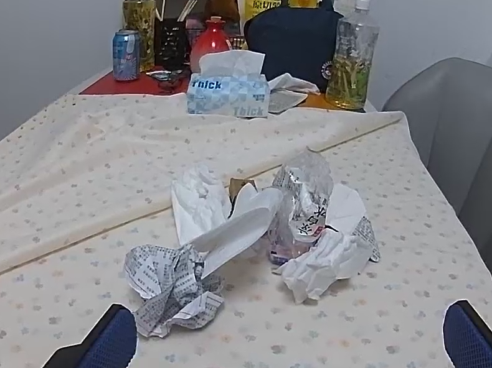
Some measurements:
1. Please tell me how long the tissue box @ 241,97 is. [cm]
It's 13.8 centimeters long.
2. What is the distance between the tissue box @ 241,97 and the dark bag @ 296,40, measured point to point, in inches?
Best guess: 10.4 inches.
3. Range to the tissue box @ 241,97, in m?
The tissue box @ 241,97 sits about 0.615 meters away.
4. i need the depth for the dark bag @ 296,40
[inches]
30.9 inches or so.
